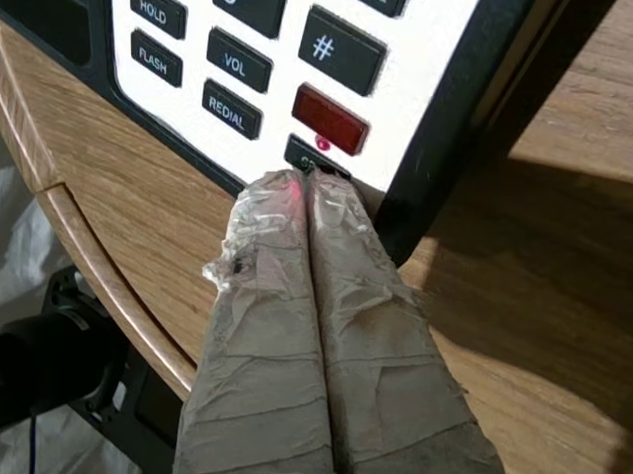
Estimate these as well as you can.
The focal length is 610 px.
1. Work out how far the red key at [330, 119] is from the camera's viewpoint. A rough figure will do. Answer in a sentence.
The depth is 4 inches.
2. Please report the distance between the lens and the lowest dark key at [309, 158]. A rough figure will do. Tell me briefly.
About 4 inches.
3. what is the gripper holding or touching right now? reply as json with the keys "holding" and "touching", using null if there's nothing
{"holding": null, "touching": "dark key at the bottom of the phone keypad"}
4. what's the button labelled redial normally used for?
calling the last dialed number again
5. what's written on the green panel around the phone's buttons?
the panel is white, not green
